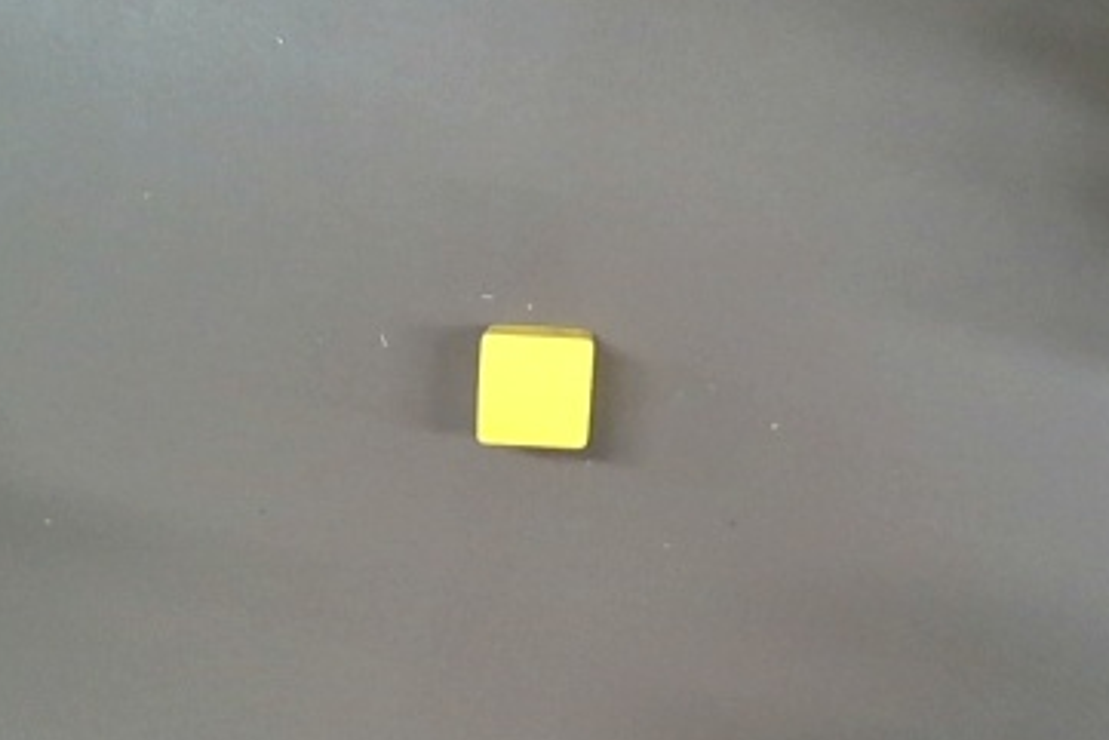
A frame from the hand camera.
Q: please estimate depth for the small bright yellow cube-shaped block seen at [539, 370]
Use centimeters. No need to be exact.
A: 52
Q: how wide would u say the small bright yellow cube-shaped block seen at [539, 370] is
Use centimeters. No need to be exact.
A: 5
